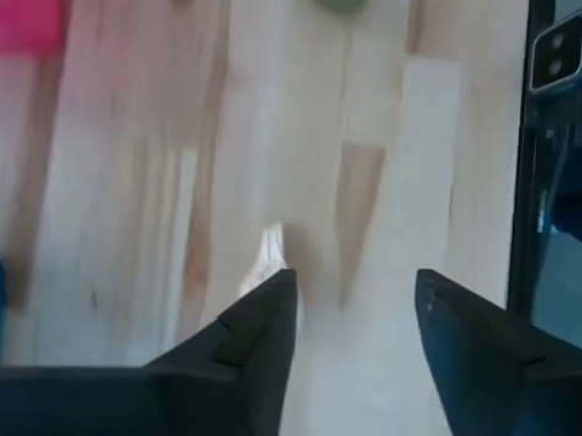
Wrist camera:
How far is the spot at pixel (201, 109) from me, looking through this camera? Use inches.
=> around 10.3 inches
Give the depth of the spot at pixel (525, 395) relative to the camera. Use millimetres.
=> around 54 millimetres
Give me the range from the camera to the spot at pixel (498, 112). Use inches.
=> around 11.0 inches
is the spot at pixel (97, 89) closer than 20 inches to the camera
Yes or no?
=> yes
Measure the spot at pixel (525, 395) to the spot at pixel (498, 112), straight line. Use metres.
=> around 0.276 metres
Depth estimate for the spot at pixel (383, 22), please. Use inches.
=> around 10.8 inches
